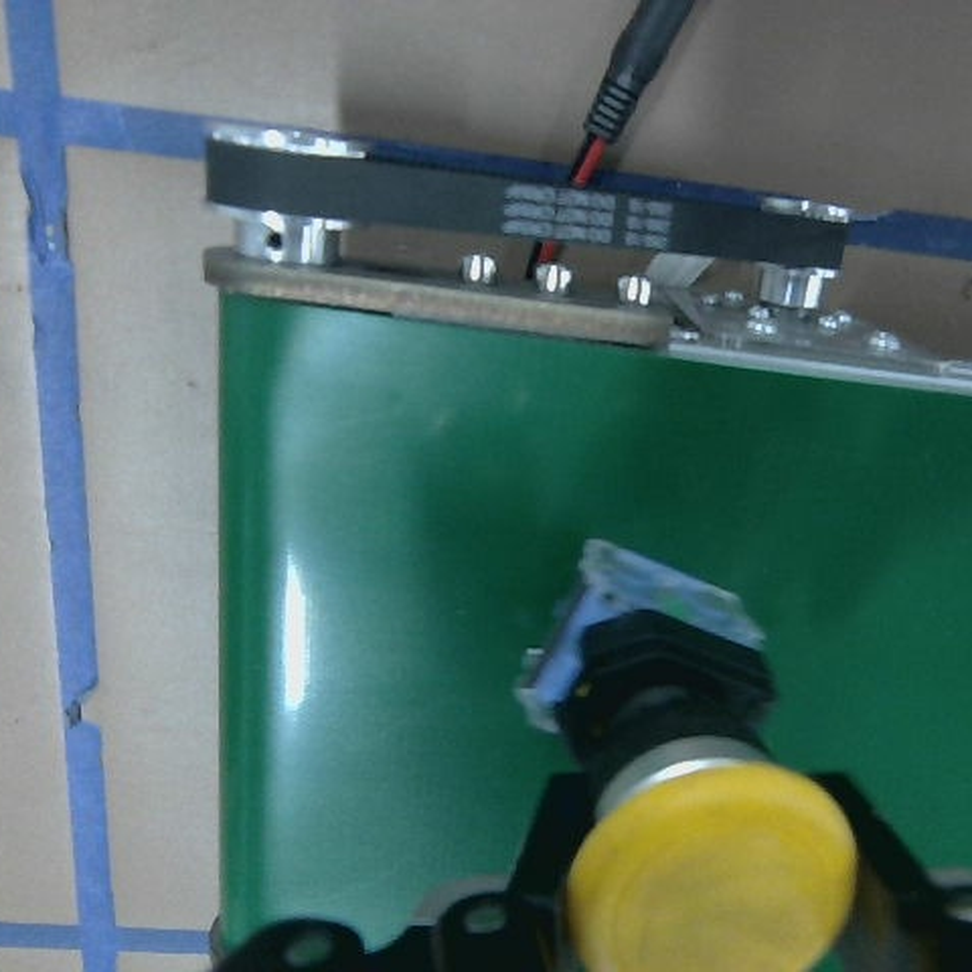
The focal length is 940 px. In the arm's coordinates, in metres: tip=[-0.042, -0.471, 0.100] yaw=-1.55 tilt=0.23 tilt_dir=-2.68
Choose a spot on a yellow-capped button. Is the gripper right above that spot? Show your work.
Yellow-capped button: at (723, 869)
Where the gripper would land: (696, 826)
Offset right in the image ≈ -0.002 m
Offset up in the image ≈ 0.016 m (measured parallel to the ground, though from here the point appears below the landing spot)
Image right, in the arm's axes = (cos(yaw), sin(yaw)) = (cos(-1.55), sin(-1.55)) = (0.021, -1.000)
Image up, in the arm's axes = (-sin(yaw), cos(yaw)) = (1.000, 0.021)
Move = offset right * image right + offset up * image up = -0.002 * (0.021, -1.000) + 0.016 * (1.000, 0.021) = (0.016, 0.002) m
Target = tip + move = (-0.042, -0.471) + (0.016, 0.002) = (-0.026, -0.469) m
Distance to move = sqrt(0.016^2 + 0.002^2) = 0.016 m
Lined up (within 0.02 m)? 0.016 < 0.02, so yes
